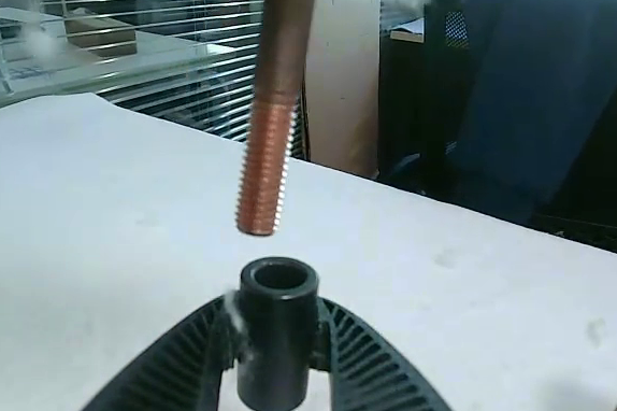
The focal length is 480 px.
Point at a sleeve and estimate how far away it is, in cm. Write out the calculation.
Location: (276, 345)
Endpoints: (232, 336), (318, 336)
Size in the image = 318 - 232 = 86 px
Real size: about 2.2 cm
Distance = focal length * real size / size in the image = 480 * 2.2 / 86 = 12.3 cm
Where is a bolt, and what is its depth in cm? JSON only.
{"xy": [275, 110], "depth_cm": 9.0}
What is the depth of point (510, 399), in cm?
27.4
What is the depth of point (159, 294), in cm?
34.0
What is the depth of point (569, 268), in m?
0.388
